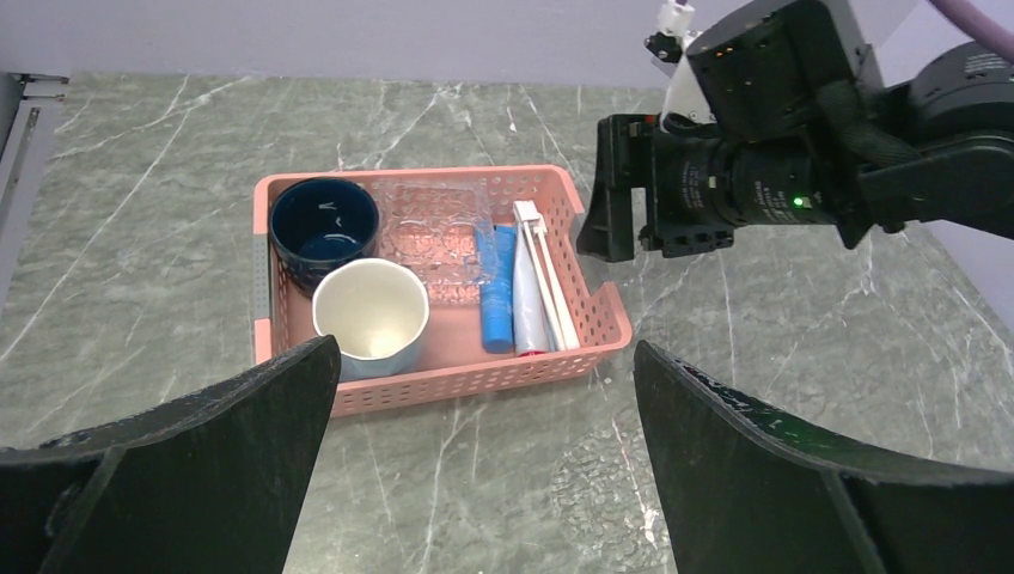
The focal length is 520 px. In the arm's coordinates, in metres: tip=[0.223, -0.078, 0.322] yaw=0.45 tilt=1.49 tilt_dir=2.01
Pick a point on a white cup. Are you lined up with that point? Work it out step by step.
White cup: at (371, 299)
Where the gripper would land if lowered straight down: (407, 534)
Offset right in the image ≈ -0.053 m
Offset up in the image ≈ 0.146 m
Image right, in the arm's axes = (cos(yaw), sin(yaw)) = (cos(0.45), sin(0.45)) = (0.900, 0.435)
Image up, in the arm's axes = (-sin(yaw), cos(yaw)) = (-0.435, 0.900)
Move = offset right · image right + offset up · image up = -0.053 · (0.900, 0.435) + 0.146 · (-0.435, 0.900) = (-0.111, 0.108) m
Target = tip + move = (0.223, -0.078) + (-0.111, 0.108) = (0.112, 0.030) m
Length of the move = √((-0.111)² + 0.108²) = 0.155 m
Lined up (within 0.02 m)? 0.155 ≥ 0.02, so no
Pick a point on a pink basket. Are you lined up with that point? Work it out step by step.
Pink basket: at (459, 371)
Where the gripper would land if lowered straight down: (407, 534)
Offset right in the image ≈ 0.022 m
Offset up in the image ≈ 0.103 m
Image right, in the arm's axes = (cos(yaw), sin(yaw)) = (cos(0.45), sin(0.45)) = (0.900, 0.435)
Image up, in the arm's axes = (-sin(yaw), cos(yaw)) = (-0.435, 0.900)
Move = offset right · image right + offset up · image up = 0.022 · (0.900, 0.435) + 0.103 · (-0.435, 0.900) = (-0.025, 0.102) m
Target = tip + move = (0.223, -0.078) + (-0.025, 0.102) = (0.198, 0.024) m
Length of the move = √((-0.025)² + 0.102²) = 0.105 m
Lined up (within 0.02 m)? 0.105 ≥ 0.02, so no
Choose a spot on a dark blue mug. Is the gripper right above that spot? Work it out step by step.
Dark blue mug: at (325, 214)
Where the gripper would land if lowered straight down: (407, 534)
Offset right in the image ≈ -0.109 m
Offset up in the image ≈ 0.252 m
Image right, in the arm's axes = (cos(yaw), sin(yaw)) = (cos(0.45), sin(0.45)) = (0.900, 0.435)
Image up, in the arm's axes = (-sin(yaw), cos(yaw)) = (-0.435, 0.900)
Move = offset right · image right + offset up · image up = -0.109 · (0.900, 0.435) + 0.252 · (-0.435, 0.900) = (-0.208, 0.179) m
Target = tip + move = (0.223, -0.078) + (-0.208, 0.179) = (0.015, 0.101) m
Length of the move = √((-0.208)² + 0.179²) = 0.274 m
Lined up (within 0.02 m)? 0.274 ≥ 0.02, so no
